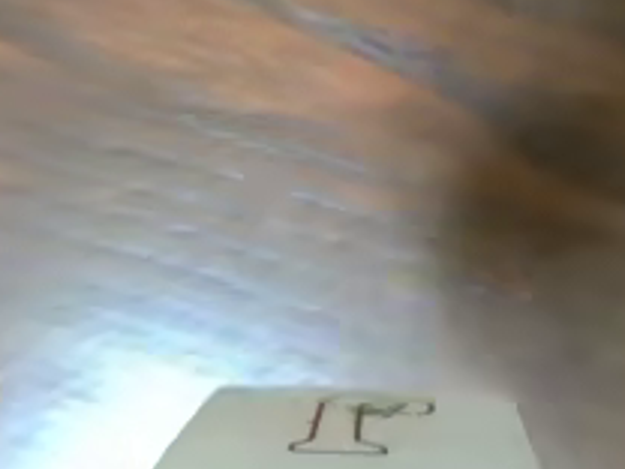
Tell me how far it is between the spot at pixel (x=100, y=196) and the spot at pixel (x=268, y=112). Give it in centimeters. 3.0 centimeters
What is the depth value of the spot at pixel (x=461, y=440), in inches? 3.4 inches
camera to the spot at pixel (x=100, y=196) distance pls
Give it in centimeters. 15.6 centimeters
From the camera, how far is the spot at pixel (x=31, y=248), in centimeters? 15.9 centimeters
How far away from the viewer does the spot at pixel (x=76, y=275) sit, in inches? 6.2 inches
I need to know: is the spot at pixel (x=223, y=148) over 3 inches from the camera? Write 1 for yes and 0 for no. 1
